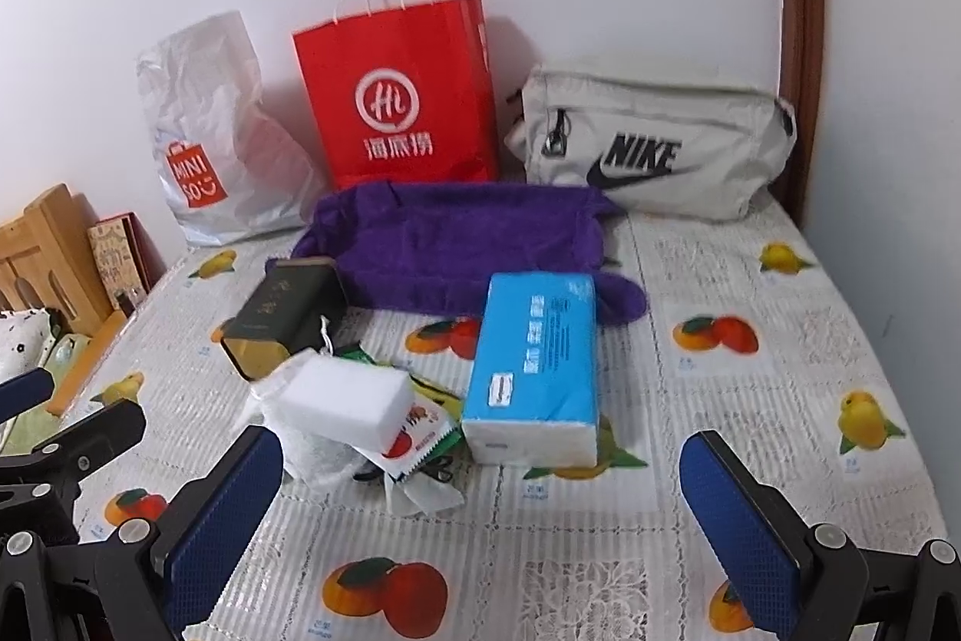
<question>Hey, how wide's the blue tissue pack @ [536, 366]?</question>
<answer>87 mm</answer>
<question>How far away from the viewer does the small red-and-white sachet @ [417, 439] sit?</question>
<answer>299 mm</answer>
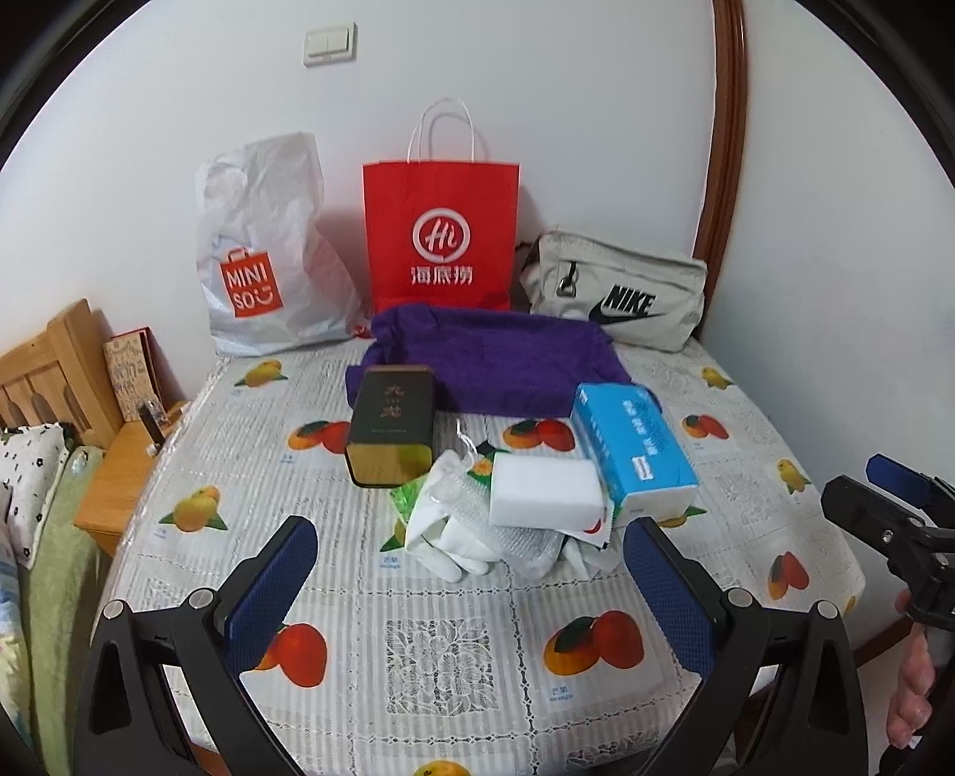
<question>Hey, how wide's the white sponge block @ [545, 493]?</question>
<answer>55 mm</answer>
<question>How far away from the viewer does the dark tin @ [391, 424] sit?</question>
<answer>324 mm</answer>
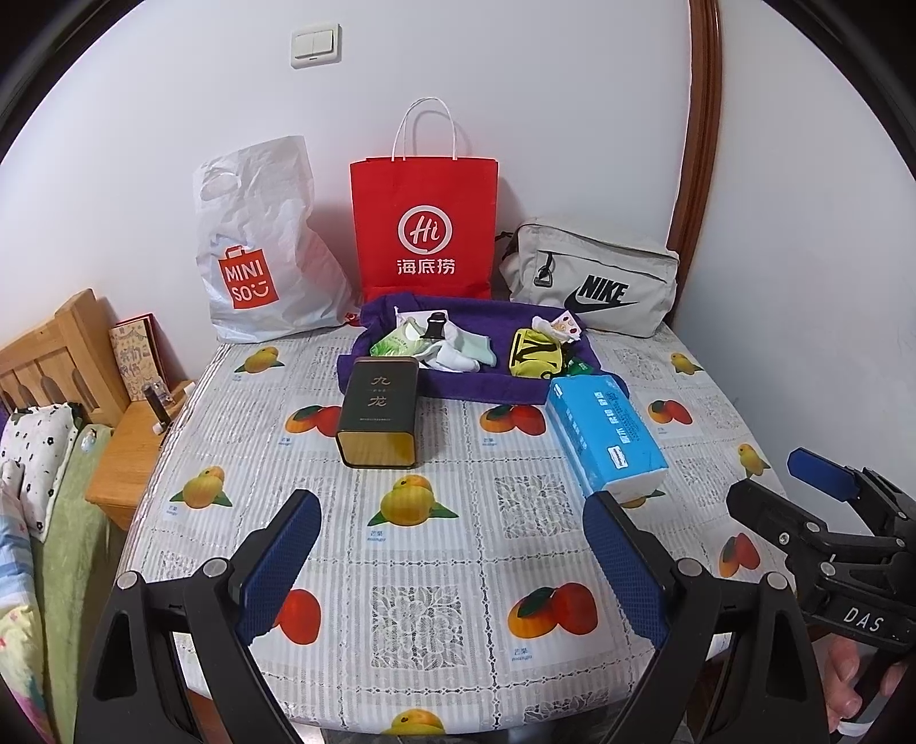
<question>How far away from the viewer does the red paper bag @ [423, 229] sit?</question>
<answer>511 mm</answer>
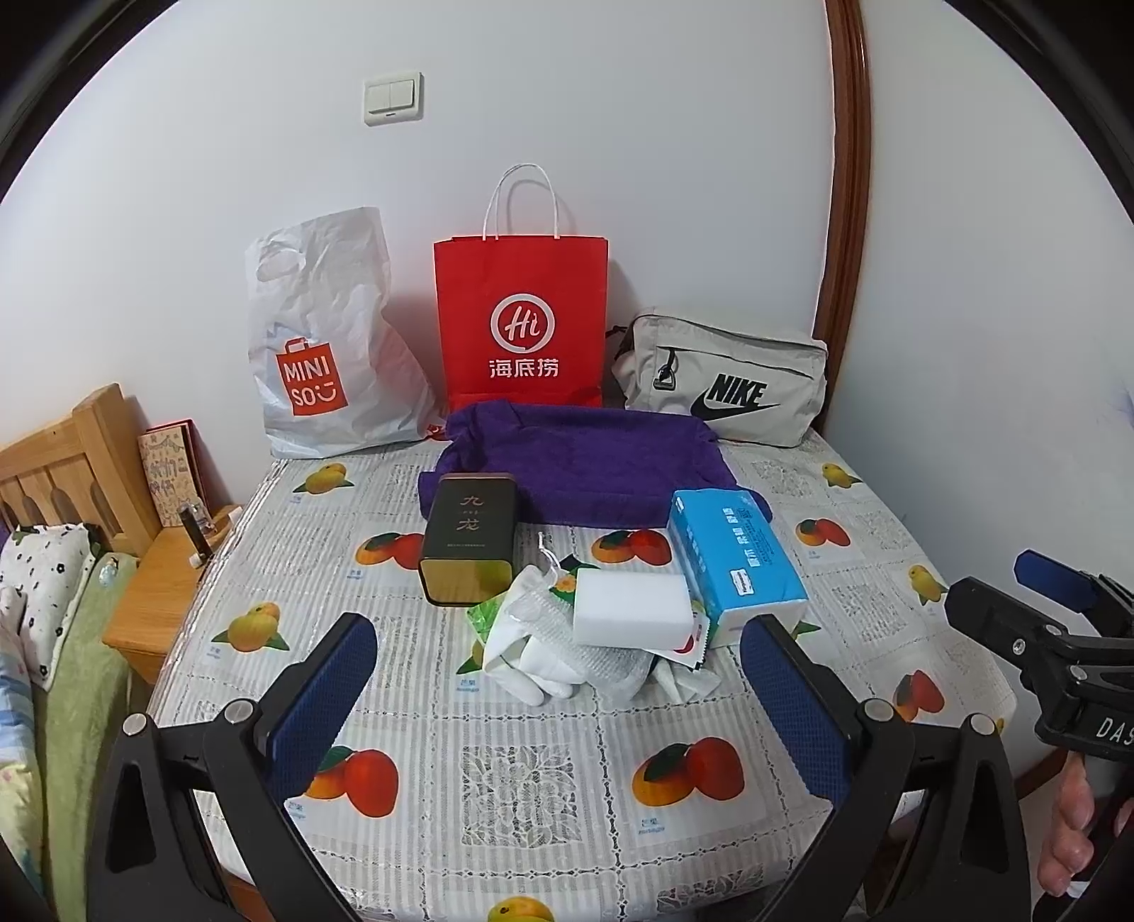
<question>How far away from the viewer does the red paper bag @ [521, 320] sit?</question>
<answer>547 mm</answer>
